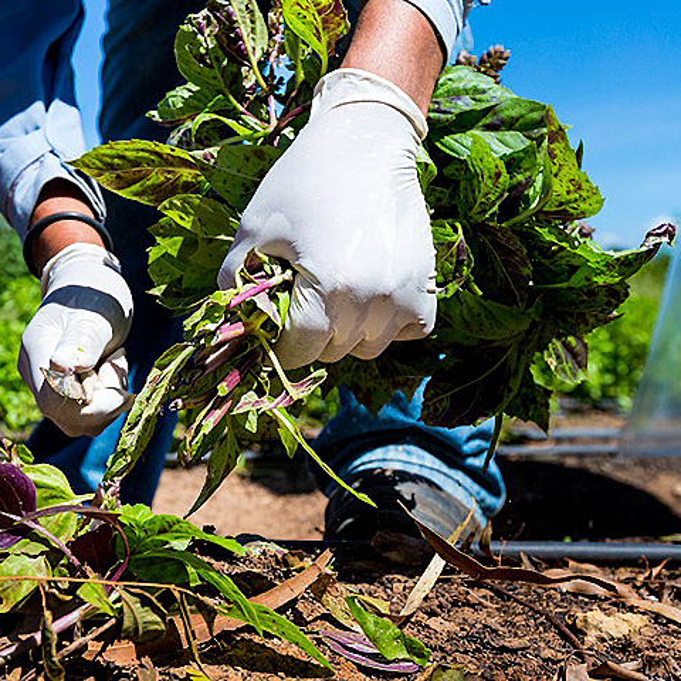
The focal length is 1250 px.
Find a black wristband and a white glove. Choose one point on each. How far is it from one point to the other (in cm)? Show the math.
Black wristband: pixel (58, 219), depth: about 93.8 cm
White glove: pixel (346, 224), depth: about 70.2 cm
Difference across the image: about 20.9 cm
Depth difference = 93.8 - 70.2 = 23.6 cm
Straight-line distance = sqrt(difference across the image^2 + depth difference^2) = sqrt(20.9^2 + 23.6^2) = 31.5 cm
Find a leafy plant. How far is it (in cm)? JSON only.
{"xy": [82, 558], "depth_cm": 65.3}
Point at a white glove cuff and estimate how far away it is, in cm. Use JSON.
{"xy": [366, 92], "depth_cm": 73.1}
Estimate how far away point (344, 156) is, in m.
0.71
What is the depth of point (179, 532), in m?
0.65
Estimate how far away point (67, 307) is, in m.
0.84
